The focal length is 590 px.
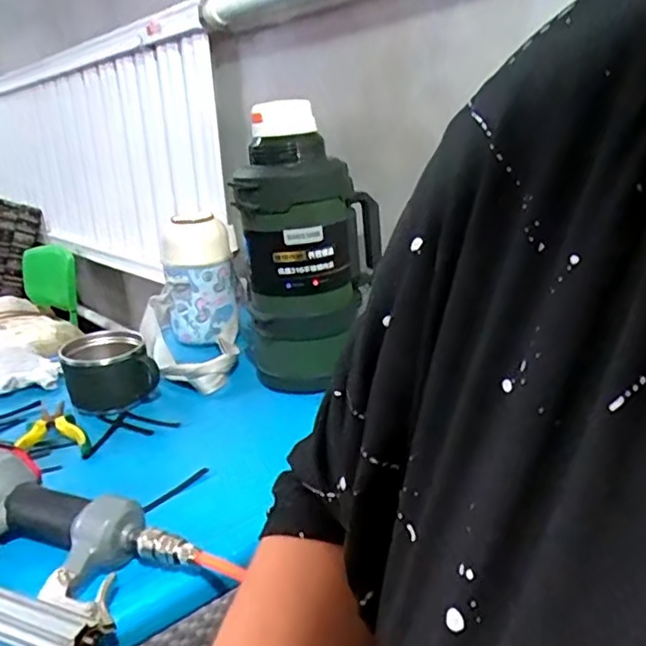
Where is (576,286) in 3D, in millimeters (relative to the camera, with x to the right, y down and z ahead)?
(73, -11, 171)

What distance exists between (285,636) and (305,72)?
26.91 inches

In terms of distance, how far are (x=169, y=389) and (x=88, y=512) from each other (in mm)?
345

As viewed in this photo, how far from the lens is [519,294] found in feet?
0.63

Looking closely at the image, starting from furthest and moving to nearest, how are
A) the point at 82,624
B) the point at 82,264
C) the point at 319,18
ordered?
the point at 82,264 → the point at 319,18 → the point at 82,624

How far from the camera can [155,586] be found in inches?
18.69

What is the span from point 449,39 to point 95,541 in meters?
0.66

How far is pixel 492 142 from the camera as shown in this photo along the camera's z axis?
0.691ft

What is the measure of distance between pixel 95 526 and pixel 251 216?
37.8cm

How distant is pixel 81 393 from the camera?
30.55 inches

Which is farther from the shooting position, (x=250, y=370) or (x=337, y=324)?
(x=250, y=370)

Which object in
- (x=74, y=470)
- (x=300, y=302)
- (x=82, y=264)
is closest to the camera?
(x=74, y=470)

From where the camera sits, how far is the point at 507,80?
217 millimetres

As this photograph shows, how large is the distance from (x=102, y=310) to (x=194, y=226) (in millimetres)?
1186

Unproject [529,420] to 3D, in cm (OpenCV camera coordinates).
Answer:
(5.9, 2.8, 17.0)

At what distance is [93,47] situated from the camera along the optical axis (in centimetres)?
137.1

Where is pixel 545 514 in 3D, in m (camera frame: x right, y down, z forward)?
(0.058, 0.050, 0.155)

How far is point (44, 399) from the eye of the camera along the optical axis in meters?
0.82

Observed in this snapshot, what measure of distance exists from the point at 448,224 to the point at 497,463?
9.1cm

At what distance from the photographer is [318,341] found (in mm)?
766

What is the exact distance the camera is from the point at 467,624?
0.16 m

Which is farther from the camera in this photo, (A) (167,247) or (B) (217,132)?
(B) (217,132)
